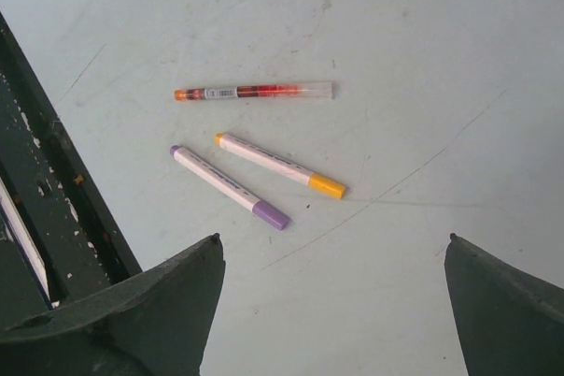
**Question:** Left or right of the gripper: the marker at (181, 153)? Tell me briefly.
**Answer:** The marker at (181, 153)? left.

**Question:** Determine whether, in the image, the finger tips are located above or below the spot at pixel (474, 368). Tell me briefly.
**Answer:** In the image, the finger tips are above the spot at pixel (474, 368).

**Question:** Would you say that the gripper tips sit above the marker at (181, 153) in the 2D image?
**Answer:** No.

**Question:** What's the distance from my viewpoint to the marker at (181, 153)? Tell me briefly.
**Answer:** Maybe 13.9 inches.

